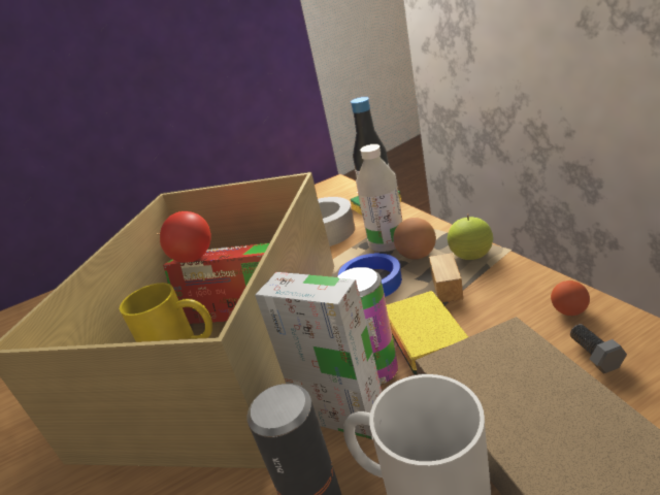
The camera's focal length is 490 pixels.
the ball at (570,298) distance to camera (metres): 0.574
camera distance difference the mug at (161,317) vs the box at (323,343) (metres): 0.167
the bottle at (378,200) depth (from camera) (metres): 0.780
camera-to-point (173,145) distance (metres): 1.020
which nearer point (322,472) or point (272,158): point (322,472)
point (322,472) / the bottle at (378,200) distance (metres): 0.465
